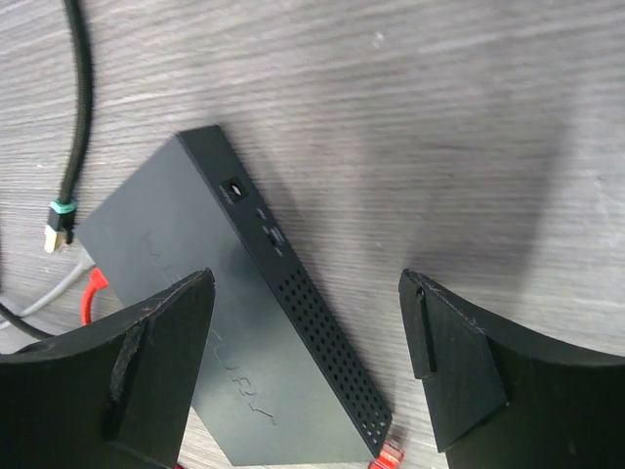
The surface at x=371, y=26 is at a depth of 12.4 cm.
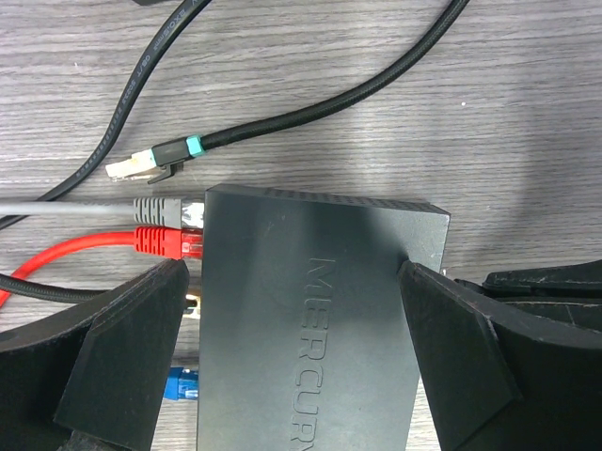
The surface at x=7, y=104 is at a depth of 16.3 cm.
